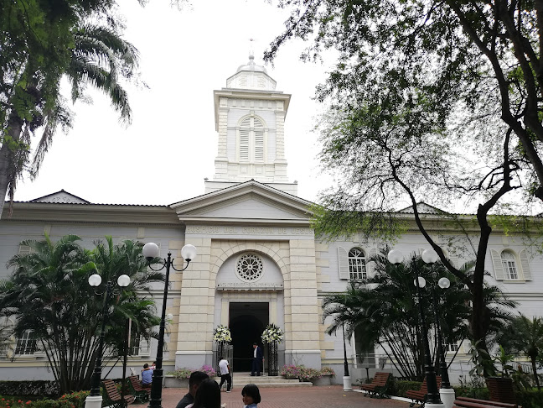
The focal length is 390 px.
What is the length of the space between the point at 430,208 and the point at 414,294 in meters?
3.38

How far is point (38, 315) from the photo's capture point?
44.5ft

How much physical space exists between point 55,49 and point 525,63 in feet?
27.9

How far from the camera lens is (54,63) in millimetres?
5883

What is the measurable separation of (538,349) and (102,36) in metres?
19.0

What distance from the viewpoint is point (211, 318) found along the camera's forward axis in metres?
19.4

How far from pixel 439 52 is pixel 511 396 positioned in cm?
882

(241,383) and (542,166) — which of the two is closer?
(542,166)

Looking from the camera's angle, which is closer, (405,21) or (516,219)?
(405,21)

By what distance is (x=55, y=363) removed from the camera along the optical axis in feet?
46.5

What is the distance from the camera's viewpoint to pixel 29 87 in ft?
34.4

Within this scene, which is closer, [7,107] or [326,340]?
[7,107]

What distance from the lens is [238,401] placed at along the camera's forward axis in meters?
13.1

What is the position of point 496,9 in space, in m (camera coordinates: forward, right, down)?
(8.32, 4.74, -4.09)

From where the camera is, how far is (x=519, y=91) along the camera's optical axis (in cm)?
1148

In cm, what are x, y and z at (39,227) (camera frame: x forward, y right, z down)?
(2045, -1200, 124)

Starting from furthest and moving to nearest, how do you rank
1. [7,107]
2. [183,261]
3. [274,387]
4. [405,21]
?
[183,261] > [274,387] > [405,21] > [7,107]

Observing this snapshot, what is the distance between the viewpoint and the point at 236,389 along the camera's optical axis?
1684 cm

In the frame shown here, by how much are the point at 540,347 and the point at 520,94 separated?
29.2 feet

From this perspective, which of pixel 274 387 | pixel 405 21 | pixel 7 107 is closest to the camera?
pixel 7 107

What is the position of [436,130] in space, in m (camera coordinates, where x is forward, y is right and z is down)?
(12.09, 5.04, -2.24)

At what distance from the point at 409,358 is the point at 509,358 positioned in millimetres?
5953

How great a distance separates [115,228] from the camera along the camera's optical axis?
2102 cm
